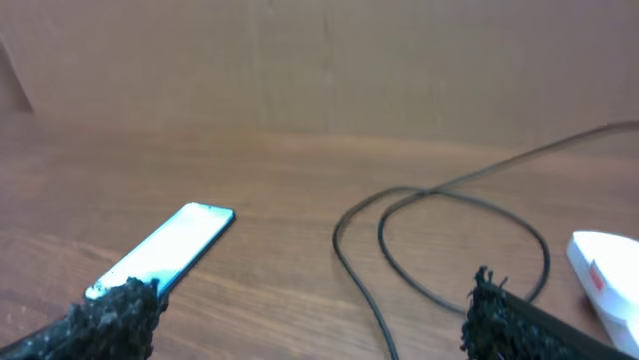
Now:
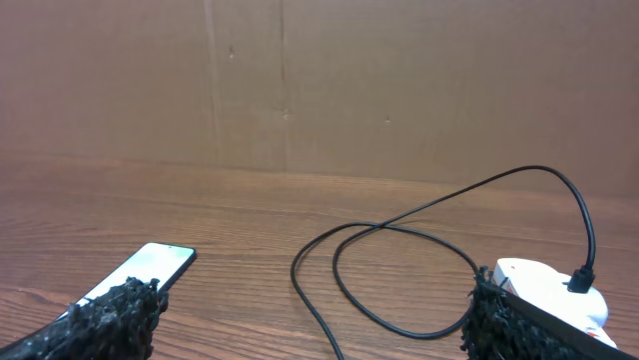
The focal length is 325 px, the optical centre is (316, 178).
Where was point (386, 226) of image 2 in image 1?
[437, 191]
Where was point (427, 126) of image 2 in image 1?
[489, 80]
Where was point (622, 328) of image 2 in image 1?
out of view
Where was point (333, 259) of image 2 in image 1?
[379, 225]
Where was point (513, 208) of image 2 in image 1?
[590, 174]
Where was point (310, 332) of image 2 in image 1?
[352, 301]
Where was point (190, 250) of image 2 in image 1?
[229, 211]
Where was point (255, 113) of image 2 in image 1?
[295, 70]
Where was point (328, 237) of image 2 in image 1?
[373, 202]
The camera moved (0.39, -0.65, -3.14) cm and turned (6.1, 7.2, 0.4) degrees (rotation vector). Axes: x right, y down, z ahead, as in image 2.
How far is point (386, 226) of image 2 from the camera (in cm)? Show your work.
Match in image 1: (437, 191)
Lens distortion: small
With the camera's turn undone = (437, 191) rotated by (-6.1, -7.2, -0.4) degrees = (393, 224)
Disparity in x = 393 - 386 = 7 px, too small to triangulate
Depth by eye ~ 48.2 cm
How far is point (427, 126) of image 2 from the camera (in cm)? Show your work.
Match in image 1: (489, 80)
Lens distortion: small
With the camera's turn undone = (489, 80) rotated by (-6.1, -7.2, -0.4) degrees = (436, 120)
Disparity in x = 436 - 427 = 9 px, too small to triangulate
Depth by eye ~ 57.4 cm
